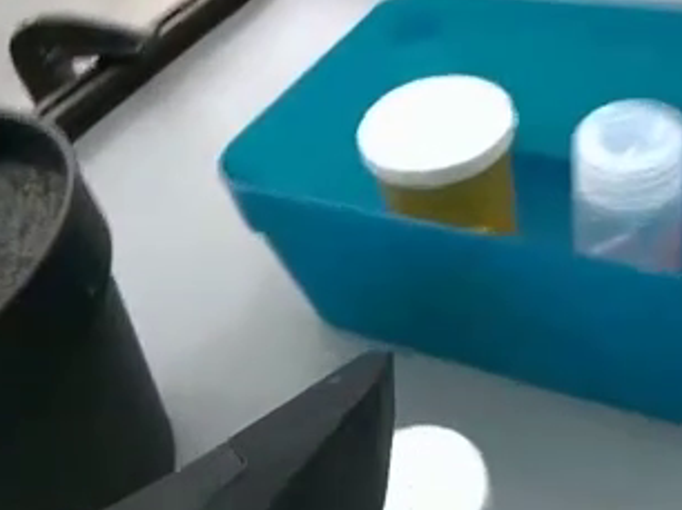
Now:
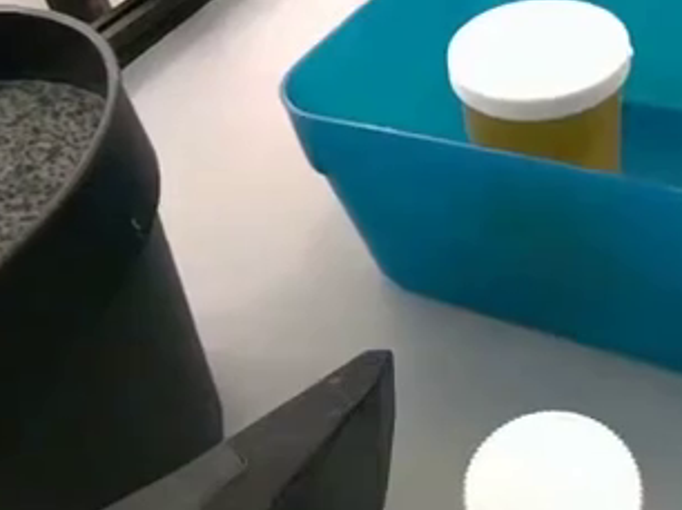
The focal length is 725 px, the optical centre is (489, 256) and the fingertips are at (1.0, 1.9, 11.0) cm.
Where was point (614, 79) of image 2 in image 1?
[498, 146]
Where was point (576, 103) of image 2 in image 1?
[467, 170]
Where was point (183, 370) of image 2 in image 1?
[139, 406]
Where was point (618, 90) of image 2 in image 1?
[504, 154]
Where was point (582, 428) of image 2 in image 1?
[442, 440]
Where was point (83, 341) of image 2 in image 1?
[50, 385]
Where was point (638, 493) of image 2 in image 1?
[484, 489]
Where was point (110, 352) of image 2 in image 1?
[72, 393]
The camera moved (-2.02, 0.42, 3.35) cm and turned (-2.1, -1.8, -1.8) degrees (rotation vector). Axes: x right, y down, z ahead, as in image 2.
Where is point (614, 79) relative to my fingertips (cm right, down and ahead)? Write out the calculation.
Match in image 1: (498, 146)
Lens distortion: small
Without the rotation = (498, 146) rotated by (2.1, 1.8, 1.8) degrees = (525, 119)
Parallax in x = 525 - 614 = -89 px
Pixels from centre = 525 - 489 = 36 px
Depth = (focal length * move right - pixels from centre * move ahead) / parallax = (725 * (-2.02) - 36 * 3.35) / (-89) = (-1464.5 - 120.6) / (-89) = -1585.1 / (-89) = 17.8 cm
Right of the camera = (x - centre x) * depth / focal length = (614 - 489) * 17.8 / 725 = 3.1 cm
Down from the camera = (y - centre y) * depth / focal length = (79 - 256) * 17.8 / 725 = -4.3 cm
From the fingertips = (right, down, depth) - fingertips = (3.1, -4.3, 17.8) - (1.0, 1.9, 11.0) = (2.1, -6.2, 6.8) cm
Between the fingers? no
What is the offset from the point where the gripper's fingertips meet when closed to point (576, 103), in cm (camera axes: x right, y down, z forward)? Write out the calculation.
Match in image 1: (467, 170)
Lens distortion: small
Without the rotation = (467, 170) rotated by (2.1, 1.8, 1.8) degrees = (493, 143)
Parallax in x = 493 - 576 = -83 px
Pixels from centre = 493 - 489 = 4 px
Depth = (focal length * move right - pixels from centre * move ahead) / parallax = (725 * (-2.02) - 4 * 3.35) / (-83) = (-1464.5 - 13.4) / (-83) = -1477.9 / (-83) = 17.8 cm
Right of the camera = (x - centre x) * depth / focal length = (576 - 489) * 17.8 / 725 = 2.1 cm
Down from the camera = (y - centre y) * depth / focal length = (103 - 256) * 17.8 / 725 = -3.8 cm
From the fingertips = (right, down, depth) - fingertips = (2.1, -3.8, 17.8) - (1.0, 1.9, 11.0) = (1.1, -5.7, 6.8) cm
Between the fingers? no
